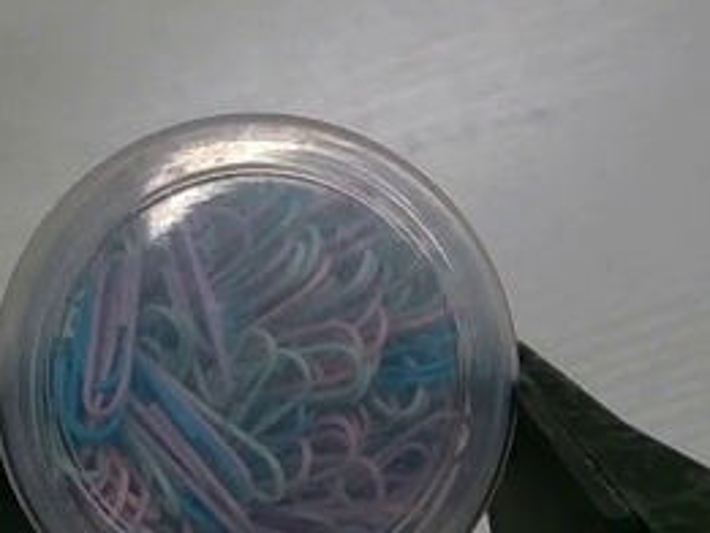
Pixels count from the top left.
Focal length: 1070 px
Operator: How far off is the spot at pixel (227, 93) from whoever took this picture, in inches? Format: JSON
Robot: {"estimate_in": 9.4}
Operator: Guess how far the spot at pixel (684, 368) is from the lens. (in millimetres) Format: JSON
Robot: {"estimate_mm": 243}
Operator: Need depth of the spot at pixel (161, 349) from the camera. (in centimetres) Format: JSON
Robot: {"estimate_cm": 12.4}
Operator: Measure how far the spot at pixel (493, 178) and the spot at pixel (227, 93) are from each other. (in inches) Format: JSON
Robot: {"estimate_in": 2.5}
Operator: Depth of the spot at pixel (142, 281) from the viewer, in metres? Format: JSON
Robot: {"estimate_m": 0.124}
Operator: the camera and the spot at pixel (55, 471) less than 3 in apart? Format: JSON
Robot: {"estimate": false}
